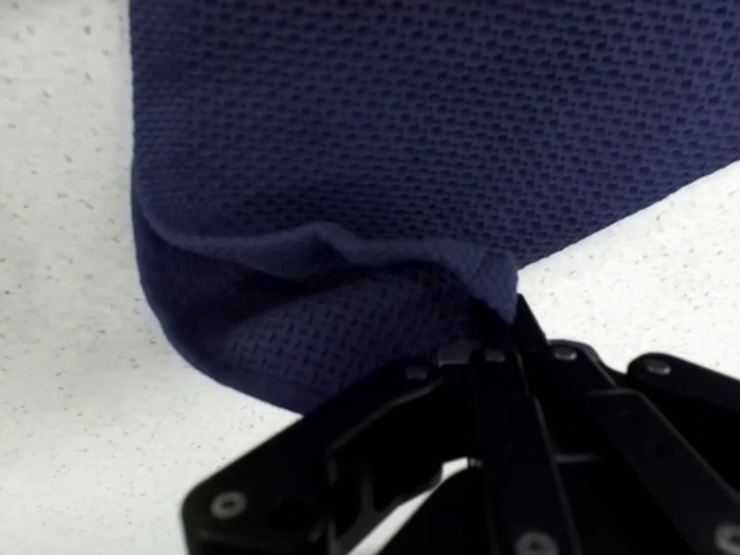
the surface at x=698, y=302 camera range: 26.6 cm
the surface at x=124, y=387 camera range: 27.0 cm
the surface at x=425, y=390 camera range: 11.8 cm
